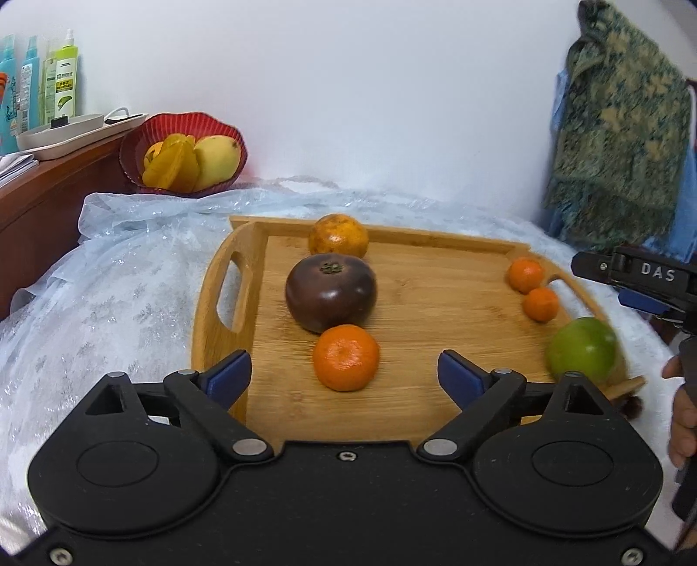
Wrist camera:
**Question:** In a mirror-image copy of this photo, is the dark purple fruit at x=331, y=292 to the left or right of the green citrus?
**Answer:** right

**Question:** If this shot were displayed unmirrored, unlike a selfie preview, is the dark purple fruit at x=331, y=292 on the left or right of the green citrus?
**Answer:** left

**Question:** Suppose a camera move to centre the red bowl at x=206, y=125 is too large. Which side of centre will the red bowl at x=206, y=125 end up on, left or right?
**Answer:** right

